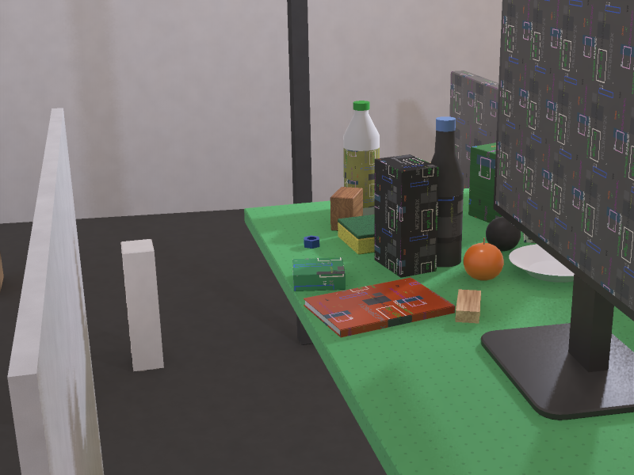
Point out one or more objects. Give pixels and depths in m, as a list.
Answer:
- block [468, 306]: 1.250 m
- bottle [448, 195]: 1.404 m

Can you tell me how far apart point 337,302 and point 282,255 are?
0.245 meters

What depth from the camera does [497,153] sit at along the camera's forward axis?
128.7cm

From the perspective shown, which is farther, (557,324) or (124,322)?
(124,322)

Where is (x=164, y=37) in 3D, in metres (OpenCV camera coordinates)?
(-0.773, -1.014, 4.644)

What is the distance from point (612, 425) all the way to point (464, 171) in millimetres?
2717

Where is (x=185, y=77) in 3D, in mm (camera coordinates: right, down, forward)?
(-675, -826, 4721)

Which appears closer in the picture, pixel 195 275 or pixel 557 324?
pixel 557 324

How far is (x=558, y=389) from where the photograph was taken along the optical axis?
1.039m

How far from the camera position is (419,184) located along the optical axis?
1367mm

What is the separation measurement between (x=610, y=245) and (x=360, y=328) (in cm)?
36.5

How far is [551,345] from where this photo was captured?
1.146 meters

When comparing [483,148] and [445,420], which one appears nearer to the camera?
[445,420]

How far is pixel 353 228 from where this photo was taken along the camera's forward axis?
1531 millimetres

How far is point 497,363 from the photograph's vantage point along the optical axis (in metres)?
1.117

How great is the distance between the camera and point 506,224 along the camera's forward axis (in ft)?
4.850

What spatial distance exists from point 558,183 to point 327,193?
12.935 feet

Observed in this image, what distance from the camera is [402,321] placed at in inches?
48.81
